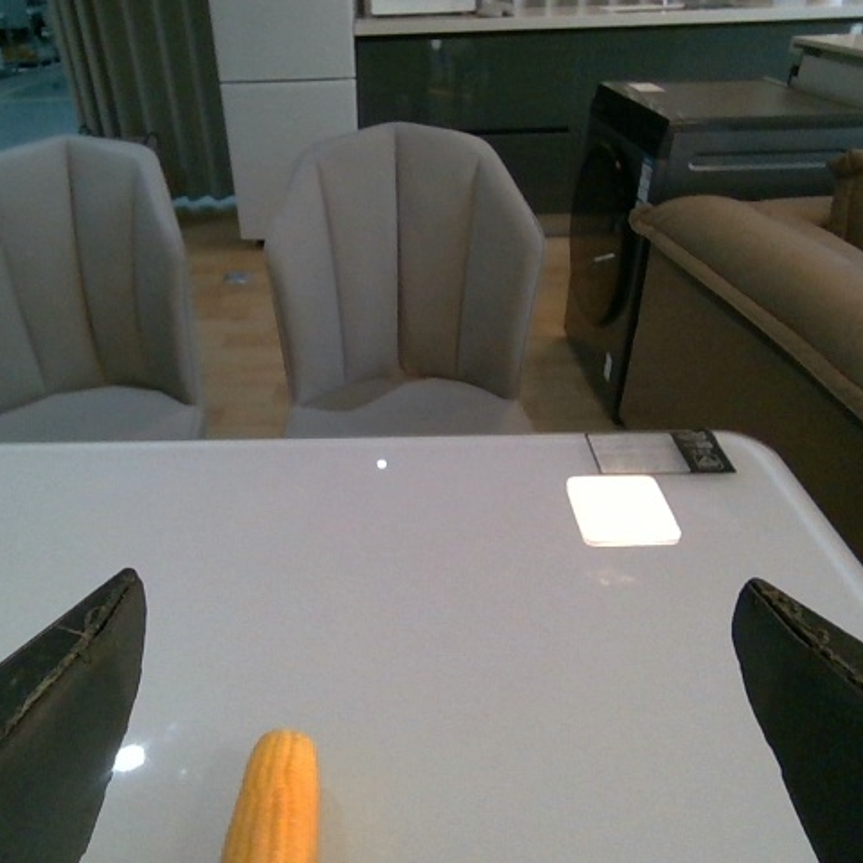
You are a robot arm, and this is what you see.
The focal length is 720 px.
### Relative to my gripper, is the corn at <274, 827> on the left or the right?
I'd say left.

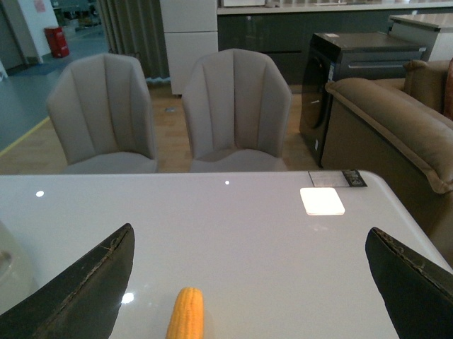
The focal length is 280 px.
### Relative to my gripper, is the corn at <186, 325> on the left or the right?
I'd say left.

